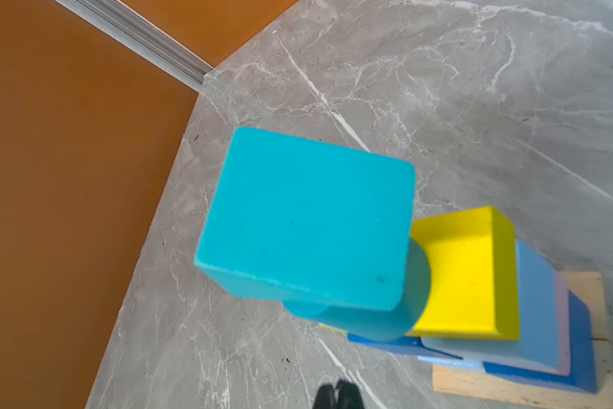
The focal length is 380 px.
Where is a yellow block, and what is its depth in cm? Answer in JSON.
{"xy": [469, 241], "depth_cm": 10.0}
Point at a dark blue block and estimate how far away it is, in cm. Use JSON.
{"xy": [579, 381], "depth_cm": 13.0}
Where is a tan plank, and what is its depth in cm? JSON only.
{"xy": [481, 385], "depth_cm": 17.0}
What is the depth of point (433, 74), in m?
0.29
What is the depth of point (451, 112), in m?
0.26
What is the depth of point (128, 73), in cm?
67.6
